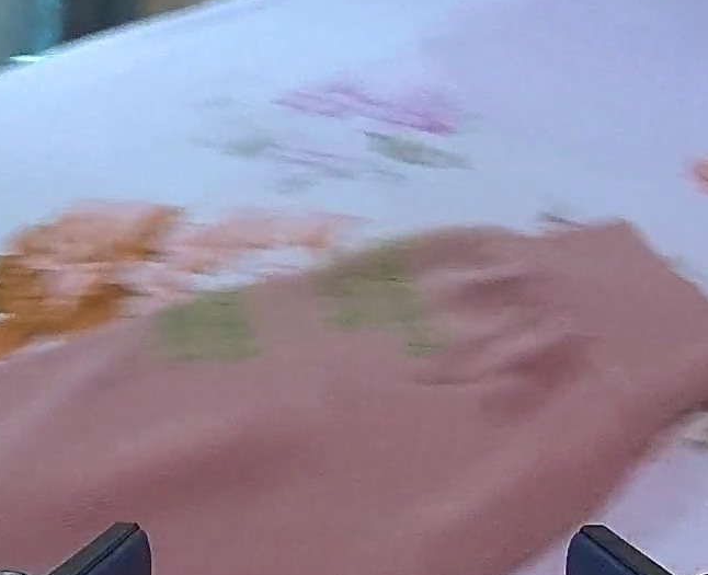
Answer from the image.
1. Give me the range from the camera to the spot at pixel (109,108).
It's about 40.4 centimeters away.
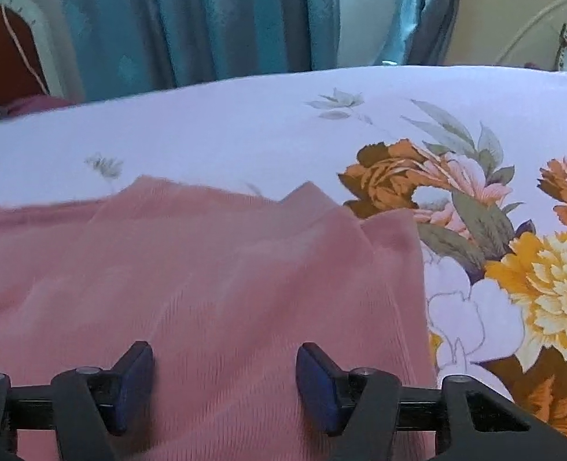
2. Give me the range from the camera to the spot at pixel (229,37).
It's about 117.4 centimeters away.
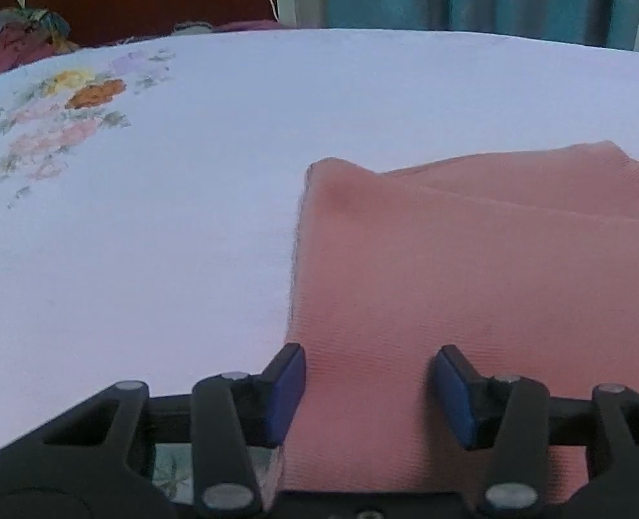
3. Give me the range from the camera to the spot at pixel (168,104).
It's about 34.5 centimeters away.
